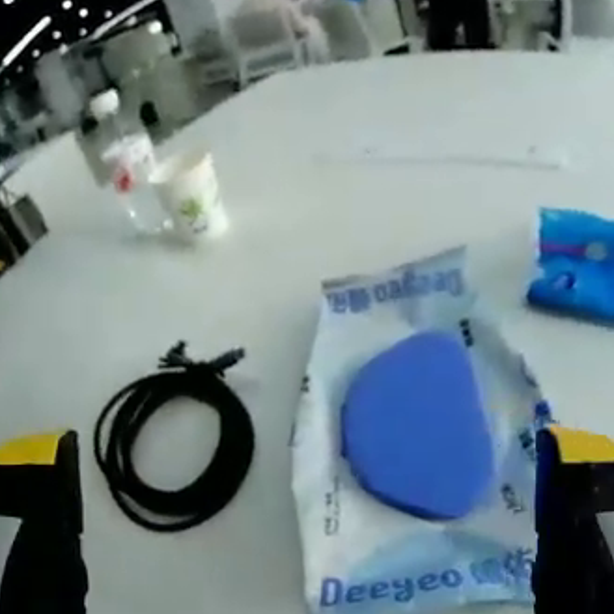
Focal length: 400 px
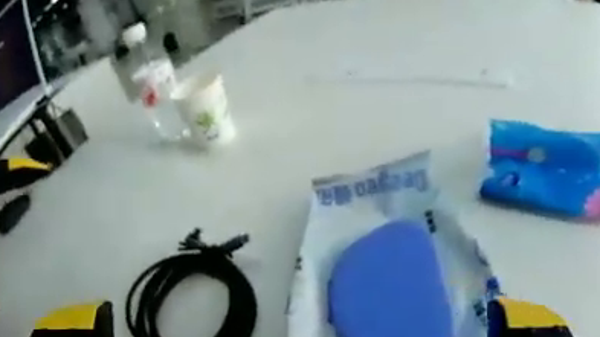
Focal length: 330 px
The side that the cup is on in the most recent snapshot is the left.
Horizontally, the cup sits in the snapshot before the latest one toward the left.
